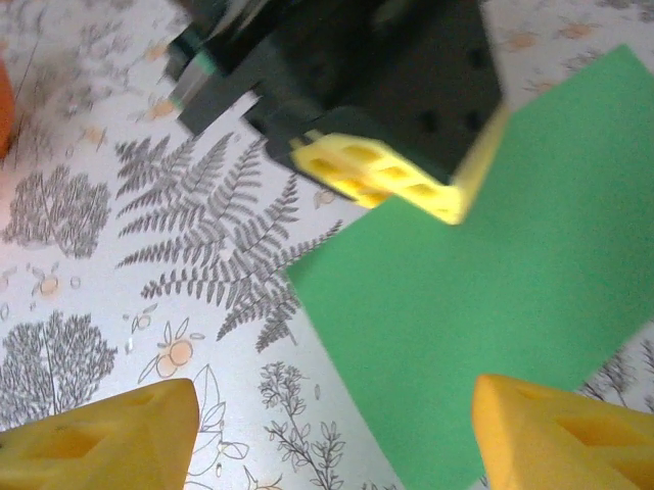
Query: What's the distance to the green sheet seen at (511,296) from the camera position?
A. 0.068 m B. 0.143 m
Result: B
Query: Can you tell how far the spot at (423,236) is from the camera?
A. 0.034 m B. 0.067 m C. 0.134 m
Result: C
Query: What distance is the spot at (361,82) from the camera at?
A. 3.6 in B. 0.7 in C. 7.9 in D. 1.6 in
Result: A
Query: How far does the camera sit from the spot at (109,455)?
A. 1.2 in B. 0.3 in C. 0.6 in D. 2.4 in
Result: D
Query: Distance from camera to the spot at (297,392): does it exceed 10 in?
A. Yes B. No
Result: B
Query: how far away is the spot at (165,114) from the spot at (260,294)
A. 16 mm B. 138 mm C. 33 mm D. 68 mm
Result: B
